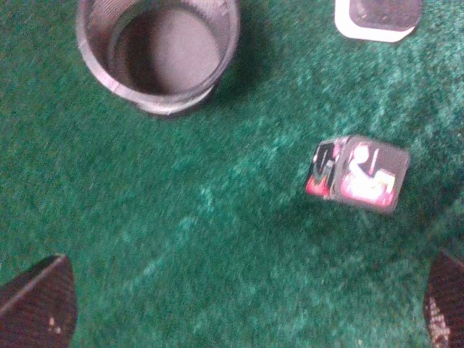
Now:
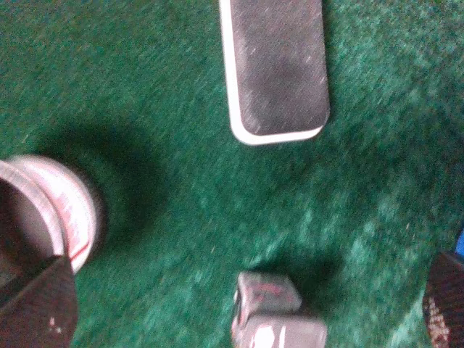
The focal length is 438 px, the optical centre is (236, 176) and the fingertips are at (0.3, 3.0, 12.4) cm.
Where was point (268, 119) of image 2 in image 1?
[373, 11]
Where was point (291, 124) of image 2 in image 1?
[390, 18]
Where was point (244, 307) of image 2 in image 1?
[340, 141]
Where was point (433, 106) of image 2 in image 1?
out of view
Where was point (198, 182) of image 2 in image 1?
[298, 61]
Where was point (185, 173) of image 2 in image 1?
[289, 52]
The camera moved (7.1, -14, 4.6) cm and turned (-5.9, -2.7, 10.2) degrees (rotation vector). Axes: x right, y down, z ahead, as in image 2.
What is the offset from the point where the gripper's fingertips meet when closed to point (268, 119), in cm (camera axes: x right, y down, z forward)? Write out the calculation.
Match in image 1: (373, 11)
Lens distortion: small
Corrected for the turn = (373, 11) rotated by (5.9, 2.7, -10.2) degrees = (365, -71)
Disparity in y = -71 - 119 = -190 px
Pixels from centre = -71 - 176 = -247 px
Depth = (focal length · move down - pixels from centre · move ahead) / disparity = (438 · (-14) - (-247) · 4.6) / (-190) = (-6132 - (-1136.2)) / (-190) = -4995.8 / (-190) = 26.3 cm
Right of the camera = (x - centre x) · depth / focal length = (268 - 236) · 26.3 / 438 = 1.9 cm
Down from the camera = (y - centre y) · depth / focal length = (119 - 176) · 26.3 / 438 = -3.4 cm
From the fingertips = (right, down, depth) - fingertips = (1.9, -3.4, 26.3) - (0.3, 3.0, 12.4) = (1.6, -6.4, 13.9) cm
Is that point where the fingertips would close? no
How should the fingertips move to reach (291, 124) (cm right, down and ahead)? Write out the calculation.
Match in image 1: (390, 18)
Lens distortion: small
Corrected for the turn = (390, 18) rotated by (5.9, 2.7, -10.2) degrees = (385, -67)
Disparity in y = -67 - 124 = -191 px
Pixels from centre = -67 - 176 = -243 px
Depth = (focal length · move down - pixels from centre · move ahead) / disparity = (438 · (-14) - (-243) · 4.6) / (-191) = (-6132 - (-1117.8)) / (-191) = -5014.2 / (-191) = 26.3 cm
Right of the camera = (x - centre x) · depth / focal length = (291 - 236) · 26.3 / 438 = 3.3 cm
Down from the camera = (y - centre y) · depth / focal length = (124 - 176) · 26.3 / 438 = -3.1 cm
From the fingertips = (right, down, depth) - fingertips = (3.3, -3.1, 26.3) - (0.3, 3.0, 12.4) = (3.0, -6.1, 13.9) cm
Is that point where the fingertips would close? no
